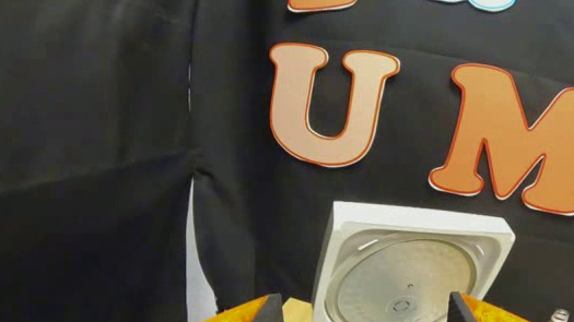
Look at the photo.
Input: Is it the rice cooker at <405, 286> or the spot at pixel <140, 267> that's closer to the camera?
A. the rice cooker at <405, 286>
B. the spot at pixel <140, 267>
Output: A. the rice cooker at <405, 286>
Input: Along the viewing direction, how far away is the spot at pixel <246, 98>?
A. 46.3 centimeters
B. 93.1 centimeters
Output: B. 93.1 centimeters
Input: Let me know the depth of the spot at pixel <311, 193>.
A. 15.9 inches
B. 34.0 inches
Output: B. 34.0 inches
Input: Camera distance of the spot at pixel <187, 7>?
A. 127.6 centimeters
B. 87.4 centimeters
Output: B. 87.4 centimeters
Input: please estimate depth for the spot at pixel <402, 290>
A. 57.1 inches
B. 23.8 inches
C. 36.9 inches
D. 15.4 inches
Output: D. 15.4 inches
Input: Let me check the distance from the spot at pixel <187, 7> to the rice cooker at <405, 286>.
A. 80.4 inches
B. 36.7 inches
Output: B. 36.7 inches
